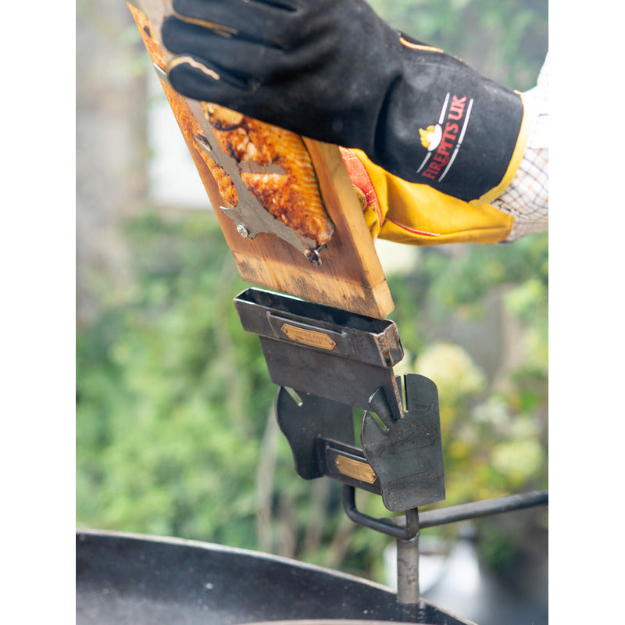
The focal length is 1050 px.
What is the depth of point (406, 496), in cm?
98.8
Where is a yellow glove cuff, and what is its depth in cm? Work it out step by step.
Location: (420, 208)
Edge pixels: (351, 182), (503, 238)
Size in pixels = √((503 − 351)² + (238 − 182)²) = 162 px
Physical size ≈ 15.8 cm
Distance from the camera = focal length × physical size ÷ size in pixels = 1050 × 15.8 ÷ 162 = 102.4 cm
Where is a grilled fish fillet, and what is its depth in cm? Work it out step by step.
Location: (257, 150)
Edge pixels: (128, 5), (330, 234)
Size in pixels = √((330 − 128)² + (234 − 5)²) = 305 px
Physical size ≈ 25.6 cm
Distance from the camera = focal length × physical size ÷ size in pixels = 1050 × 25.6 ÷ 305 = 88.1 cm
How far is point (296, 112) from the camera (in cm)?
82.4
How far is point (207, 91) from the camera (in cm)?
81.3
